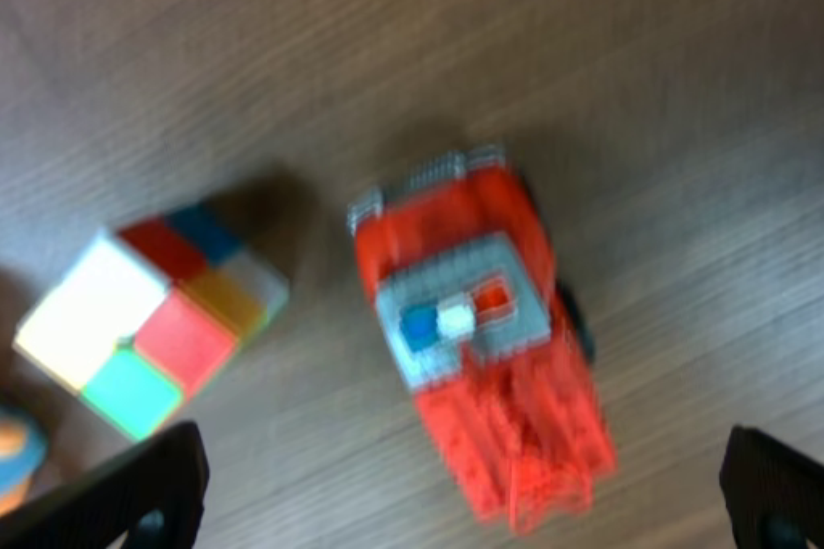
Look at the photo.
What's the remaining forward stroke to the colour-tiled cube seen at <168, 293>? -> 58 millimeters
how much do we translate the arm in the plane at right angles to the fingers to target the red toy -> Left: 3 millimeters, up: 7 millimeters
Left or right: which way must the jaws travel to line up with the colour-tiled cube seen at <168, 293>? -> Left
